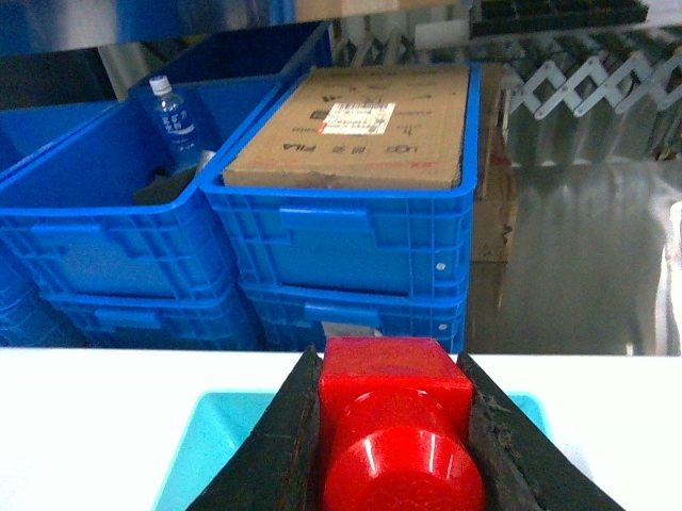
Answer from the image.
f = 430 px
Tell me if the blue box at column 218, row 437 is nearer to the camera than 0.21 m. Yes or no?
No
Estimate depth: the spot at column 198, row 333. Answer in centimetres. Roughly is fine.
Around 64 cm
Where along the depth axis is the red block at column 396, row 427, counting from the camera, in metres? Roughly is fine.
Around 0.07 m
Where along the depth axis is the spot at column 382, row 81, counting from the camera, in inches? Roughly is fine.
Around 28 in
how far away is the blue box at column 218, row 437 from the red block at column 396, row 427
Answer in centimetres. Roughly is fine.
Around 41 cm
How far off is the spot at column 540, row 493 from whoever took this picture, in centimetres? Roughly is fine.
Around 6 cm
